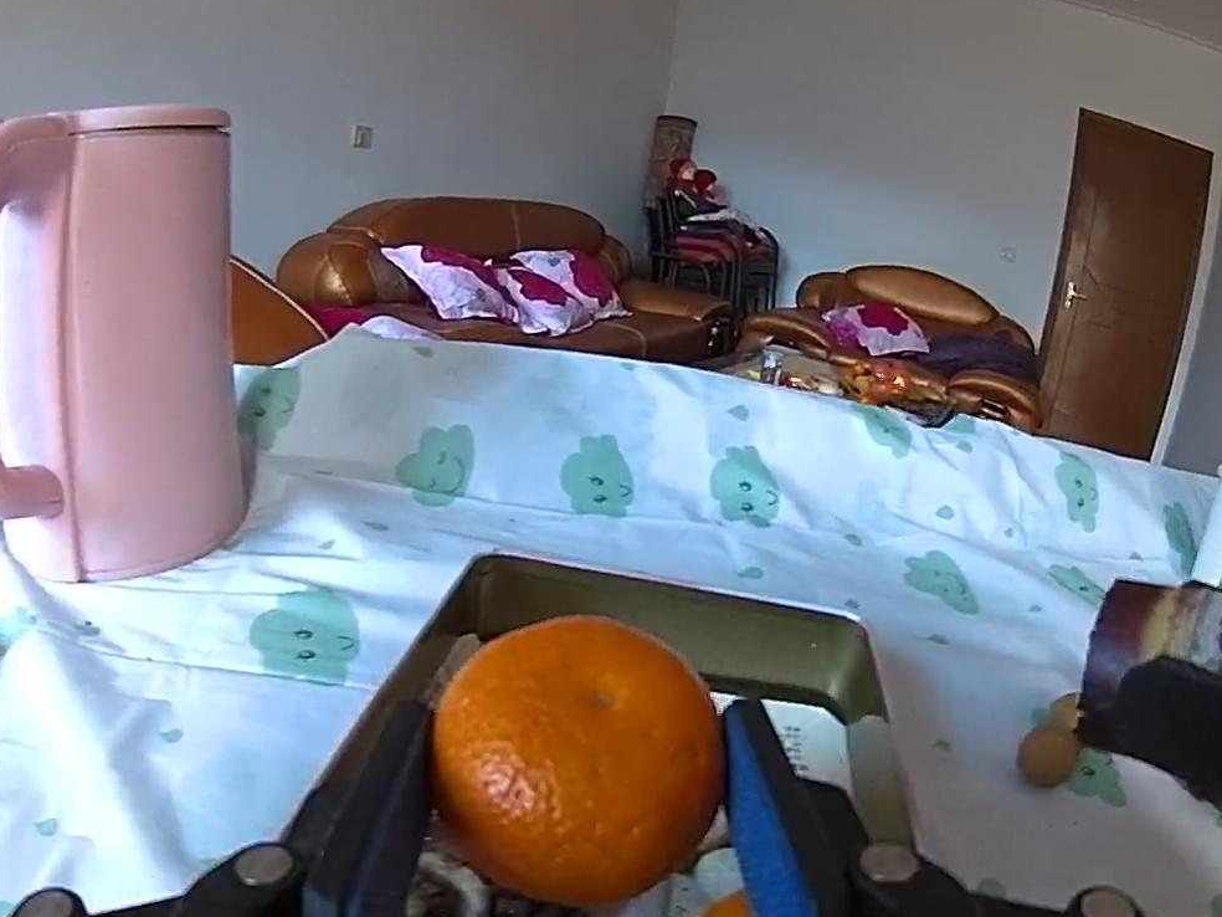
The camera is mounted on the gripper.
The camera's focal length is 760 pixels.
Work out the camera-relative left/right, up/down and forward/back move that takes the pink kettle seen at (x=77, y=235) to the spot where the orange seen at (x=574, y=733) is. Right: 20.6 cm / down: 14.9 cm / back: 14.5 cm.
Is a finger opening of 2 cm too small for the orange seen at (x=574, y=733)? Yes.
